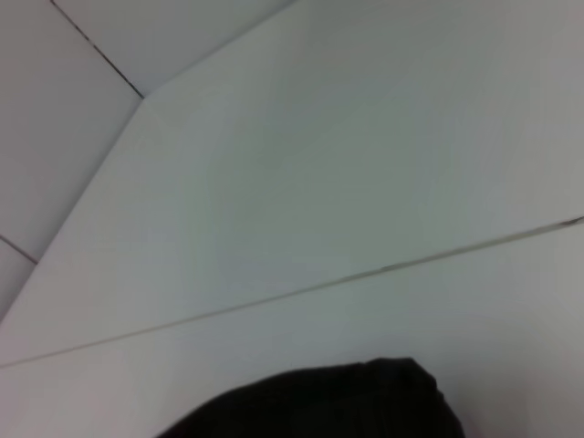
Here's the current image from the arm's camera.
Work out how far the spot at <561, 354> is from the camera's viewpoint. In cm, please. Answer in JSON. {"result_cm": 26.1}
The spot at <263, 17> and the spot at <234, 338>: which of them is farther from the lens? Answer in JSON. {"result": "spot at <263, 17>"}
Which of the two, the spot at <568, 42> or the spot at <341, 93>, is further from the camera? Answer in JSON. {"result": "spot at <341, 93>"}
